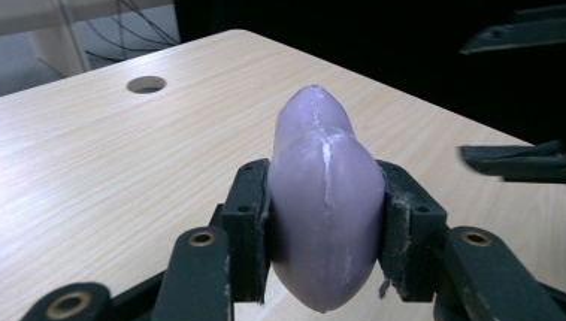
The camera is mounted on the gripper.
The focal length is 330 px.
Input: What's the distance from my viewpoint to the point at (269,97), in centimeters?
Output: 43.4 centimeters
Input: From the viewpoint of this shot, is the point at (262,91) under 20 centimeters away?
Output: Nope
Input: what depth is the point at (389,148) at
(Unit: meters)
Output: 0.360 meters
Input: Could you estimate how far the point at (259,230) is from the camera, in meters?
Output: 0.075 meters
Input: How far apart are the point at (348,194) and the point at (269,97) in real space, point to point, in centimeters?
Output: 37.3 centimeters
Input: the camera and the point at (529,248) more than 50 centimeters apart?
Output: Nope
